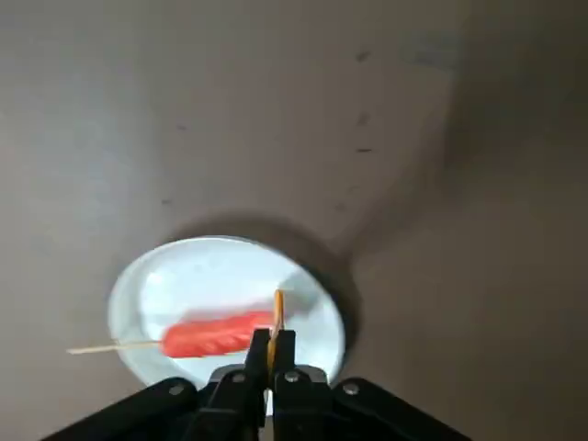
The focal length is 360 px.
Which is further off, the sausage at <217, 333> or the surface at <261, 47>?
The sausage at <217, 333> sits farther back.
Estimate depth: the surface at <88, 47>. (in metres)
0.216 metres, roughly.
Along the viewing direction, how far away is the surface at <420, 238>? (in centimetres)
The surface at <420, 238> sits about 25.3 centimetres away.
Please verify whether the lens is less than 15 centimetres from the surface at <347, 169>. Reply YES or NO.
NO
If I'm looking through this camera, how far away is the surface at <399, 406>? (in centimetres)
9.4 centimetres, roughly.
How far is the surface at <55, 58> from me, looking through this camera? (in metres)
The camera is 0.220 metres from the surface at <55, 58>.
